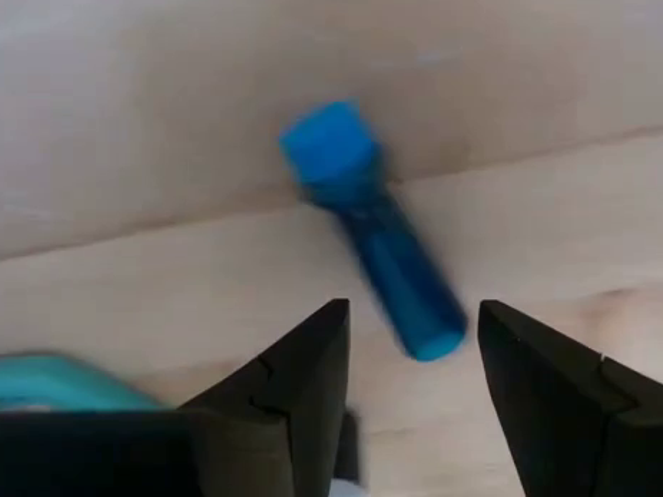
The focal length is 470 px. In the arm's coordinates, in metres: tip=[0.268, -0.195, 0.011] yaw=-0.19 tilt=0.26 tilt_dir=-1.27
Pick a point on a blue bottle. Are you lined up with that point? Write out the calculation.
Blue bottle: at (374, 225)
Where the gripper would land: (417, 323)
Error right in the image ≈ -0.009 m
Error up in the image ≈ 0.022 m
Image right, in the arm's axes = (cos(yaw), sin(yaw)) = (cos(-0.19), sin(-0.19)) = (0.982, -0.189)
Image up, in the arm's axes = (-sin(yaw), cos(yaw)) = (0.189, 0.982)
Move = error right × image right + error up × image up = -0.009 × (0.982, -0.189) + 0.022 × (0.189, 0.982) = (-0.005, 0.023) m
New position = tip + move = (0.268, -0.195) + (-0.005, 0.023) = (0.263, -0.172) m
Length of the move = √((-0.005)² + 0.023²) = 0.024 m
Lined up (within 0.02 m)? 0.024 ≥ 0.02, so no
